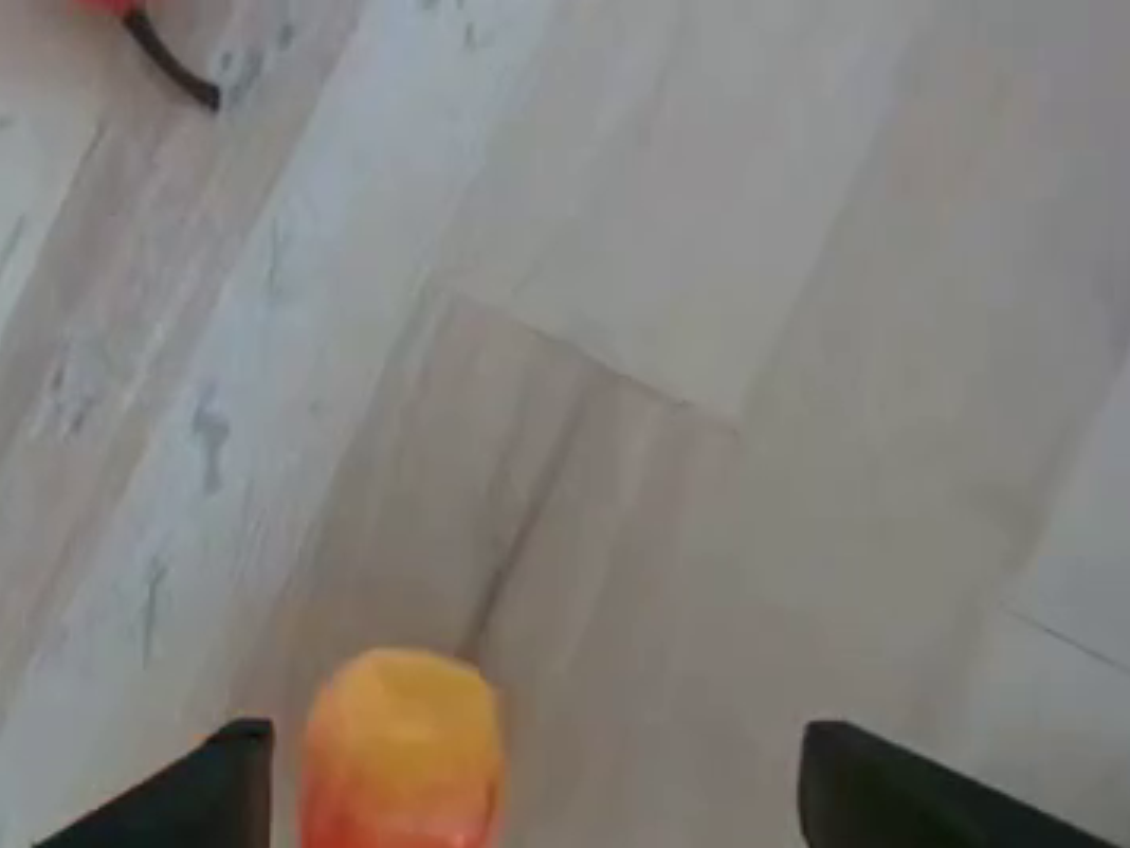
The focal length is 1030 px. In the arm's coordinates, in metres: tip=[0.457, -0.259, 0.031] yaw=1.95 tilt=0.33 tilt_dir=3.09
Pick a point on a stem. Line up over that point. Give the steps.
Stem: pixel (163, 58)
Where the gripper would land: (504, 732)
Gap right in the picture ~ -0.041 m
Gap up in the picture ~ 0.085 m
Picture right, in the arm's axes = (cos(yaw), sin(yaw)) = (cos(1.95), sin(1.95)) = (-0.370, 0.929)
Picture up, in the arm's axes = (-sin(yaw), cos(yaw)) = (-0.929, -0.370)
Move = gap right * picture right + gap up * picture up = -0.041 * (-0.370, 0.929) + 0.085 * (-0.929, -0.370) = (-0.064, -0.070) m
Target = tip + move = (0.457, -0.259) + (-0.064, -0.070) = (0.393, -0.329) m
Distance to move = sqrt((-0.064)**2 + (-0.070)**2) = 0.095 m
Already lined up (within 0.02 m)? 0.095 >= 0.02, so no
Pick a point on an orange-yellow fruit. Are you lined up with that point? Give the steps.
Orange-yellow fruit: pixel (401, 786)
Where the gripper would land: (504, 732)
Gap right in the picture ~ -0.013 m
Gap up in the picture ~ -0.006 m
Picture right, in the arm's axes = (cos(yaw), sin(yaw)) = (cos(1.95), sin(1.95)) = (-0.370, 0.929)
Picture up, in the arm's axes = (-sin(yaw), cos(yaw)) = (-0.929, -0.370)
Move = gap right * picture right + gap up * picture up = -0.013 * (-0.370, 0.929) + (-0.006) * (-0.929, -0.370) = (0.010, -0.010) m
Target = tip + move = (0.457, -0.259) + (0.010, -0.010) = (0.467, -0.269) m
Distance to move = sqrt(0.010**2 + (-0.010)**2) = 0.014 m
Lined up (within 0.02 m)? 0.014 < 0.02, so yes
